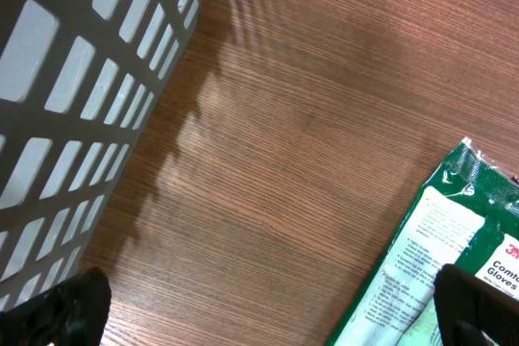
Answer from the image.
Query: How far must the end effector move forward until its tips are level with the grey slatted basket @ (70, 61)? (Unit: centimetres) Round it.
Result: The approach depth from the fingertips to the grey slatted basket @ (70, 61) is about 4 cm.
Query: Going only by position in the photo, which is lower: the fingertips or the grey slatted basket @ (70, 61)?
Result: In the photo, the fingertips appear lower than the grey slatted basket @ (70, 61).
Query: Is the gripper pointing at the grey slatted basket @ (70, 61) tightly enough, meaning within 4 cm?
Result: no
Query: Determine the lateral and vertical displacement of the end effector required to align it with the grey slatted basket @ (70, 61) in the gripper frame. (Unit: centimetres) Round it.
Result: The alignment correction needed for the grey slatted basket @ (70, 61) in the gripper frame is 7 cm left and 6 cm up.
